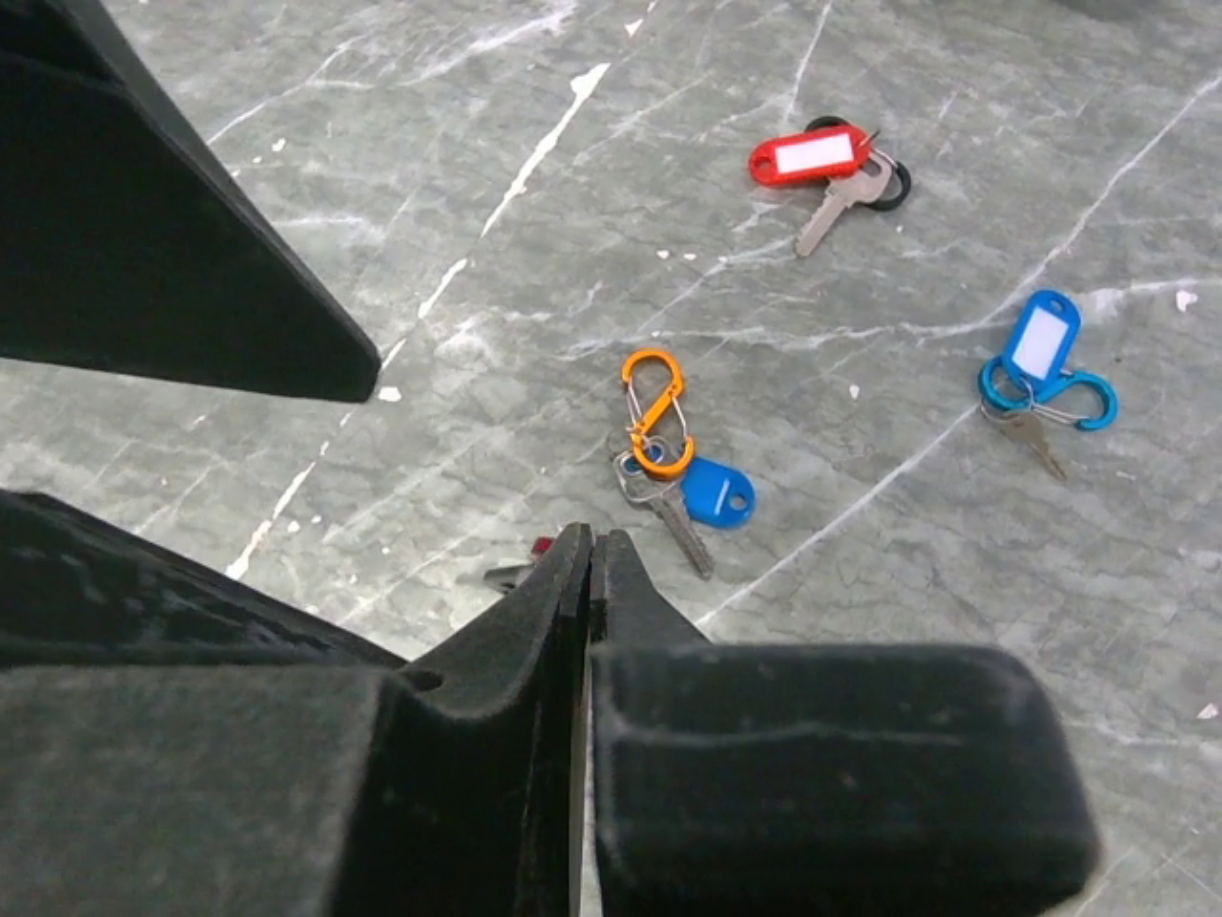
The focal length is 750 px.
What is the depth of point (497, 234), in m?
0.308
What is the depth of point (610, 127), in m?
0.322
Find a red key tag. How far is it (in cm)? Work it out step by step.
Pixel: (833, 151)
Edge pixels: (748, 168), (869, 146)
Apparent size = √((869 - 748)² + (168 - 146)²) = 123 px
Actual size ≈ 4.8 cm
Depth = focal length × actual size / apparent size = 750 × 4.8 / 123 = 29.3 cm
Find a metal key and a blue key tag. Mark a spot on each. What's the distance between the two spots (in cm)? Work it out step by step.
Metal key: at (863, 186), depth ≈ 30.4 cm
Blue key tag: at (1041, 339), depth ≈ 28.2 cm
Gap in the image plane ≈ 8.9 cm
Depth gap = 30.4 - 28.2 = 2.2 cm
Distance = √(gap in the image plane² + depth gap²) = √(8.9² + 2.2²) = 9.2 cm
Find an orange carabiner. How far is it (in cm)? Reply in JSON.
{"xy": [642, 419], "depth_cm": 27.6}
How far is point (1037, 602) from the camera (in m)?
0.264
